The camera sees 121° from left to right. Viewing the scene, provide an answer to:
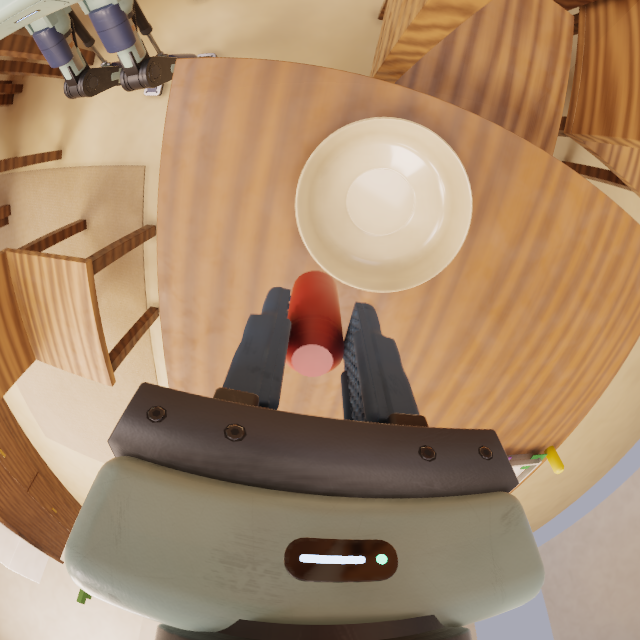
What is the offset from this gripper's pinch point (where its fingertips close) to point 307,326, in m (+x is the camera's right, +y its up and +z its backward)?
(-0.005, -0.004, 0.010)

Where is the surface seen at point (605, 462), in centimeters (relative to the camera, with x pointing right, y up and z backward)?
(359.9, -179.7, -228.5)

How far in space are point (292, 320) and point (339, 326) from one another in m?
0.025

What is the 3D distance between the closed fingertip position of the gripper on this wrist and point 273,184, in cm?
22.0

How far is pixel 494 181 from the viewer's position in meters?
0.295

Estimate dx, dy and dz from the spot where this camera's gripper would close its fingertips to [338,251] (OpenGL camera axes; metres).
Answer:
(0.021, 0.075, -0.173)

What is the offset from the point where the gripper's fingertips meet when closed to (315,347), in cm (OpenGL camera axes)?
(-0.1, -1.3, 1.3)

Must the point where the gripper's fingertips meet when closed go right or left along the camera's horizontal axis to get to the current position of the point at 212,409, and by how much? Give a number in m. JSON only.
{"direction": "left", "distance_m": 0.023}

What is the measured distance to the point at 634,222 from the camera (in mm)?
292

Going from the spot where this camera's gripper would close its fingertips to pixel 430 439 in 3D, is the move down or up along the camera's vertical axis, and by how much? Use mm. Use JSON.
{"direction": "down", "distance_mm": 29}

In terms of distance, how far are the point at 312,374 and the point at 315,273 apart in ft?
0.252

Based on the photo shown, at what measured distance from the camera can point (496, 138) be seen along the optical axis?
0.268 m

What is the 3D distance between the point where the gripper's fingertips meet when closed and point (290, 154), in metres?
0.226

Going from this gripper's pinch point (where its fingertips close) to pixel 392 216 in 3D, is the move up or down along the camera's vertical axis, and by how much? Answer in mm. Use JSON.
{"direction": "up", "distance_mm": 115}

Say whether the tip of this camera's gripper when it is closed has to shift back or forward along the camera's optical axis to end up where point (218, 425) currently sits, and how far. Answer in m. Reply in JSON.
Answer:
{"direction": "back", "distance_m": 0.095}

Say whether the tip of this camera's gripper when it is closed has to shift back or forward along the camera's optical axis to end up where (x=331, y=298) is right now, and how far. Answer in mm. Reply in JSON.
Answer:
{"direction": "forward", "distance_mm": 22}

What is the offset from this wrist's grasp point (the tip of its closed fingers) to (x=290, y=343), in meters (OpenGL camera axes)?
(-0.013, -0.012, 0.009)

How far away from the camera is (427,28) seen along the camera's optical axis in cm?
19.0

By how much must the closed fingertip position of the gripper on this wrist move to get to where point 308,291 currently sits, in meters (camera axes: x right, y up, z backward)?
(-0.006, 0.016, -0.022)
